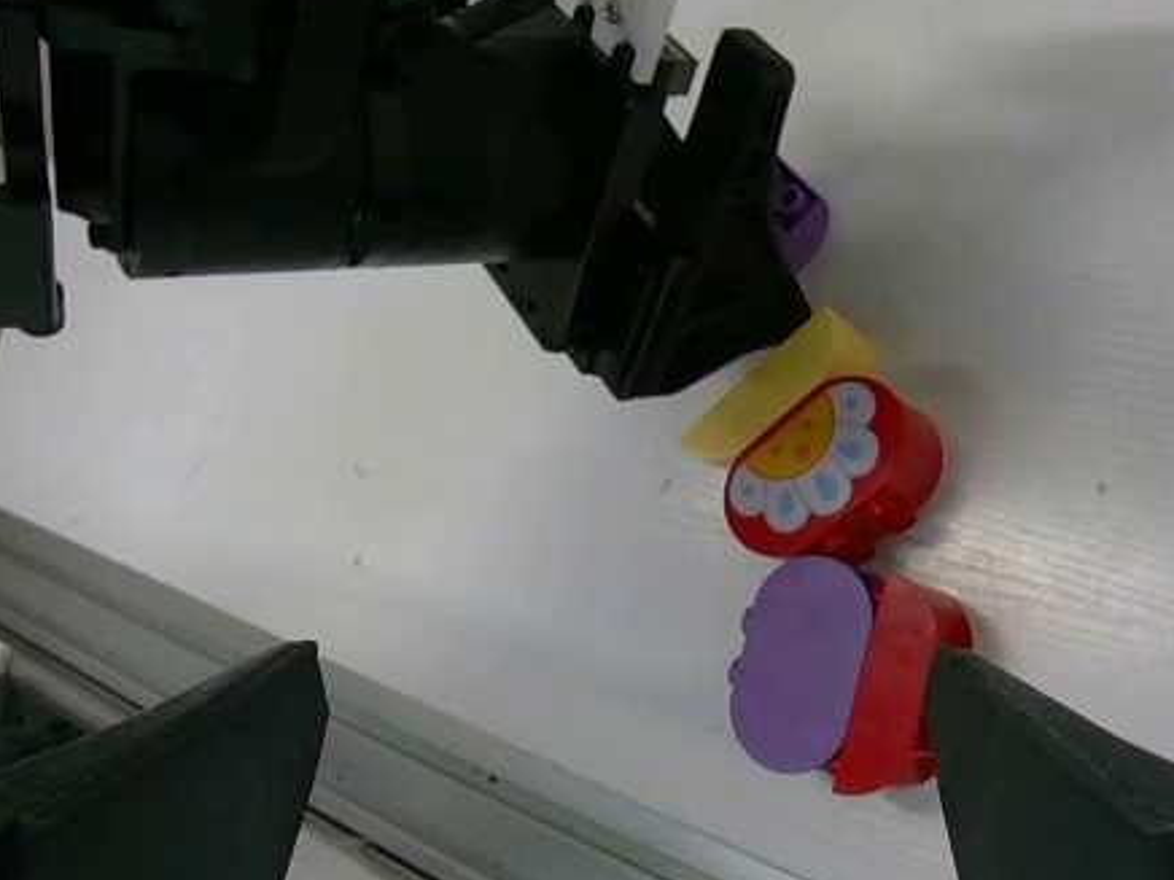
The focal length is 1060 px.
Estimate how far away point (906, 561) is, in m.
0.32
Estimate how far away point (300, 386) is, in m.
0.51
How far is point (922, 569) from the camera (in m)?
0.32
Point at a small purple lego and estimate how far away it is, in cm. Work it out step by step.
Location: (803, 213)
Endpoints: (801, 178), (801, 270)
Span in pixels = 270 − 178 = 92 px
True span ≈ 2.9 cm
Distance = focal length × true span / span in pixels = 1060 × 2.9 / 92 = 33.4 cm
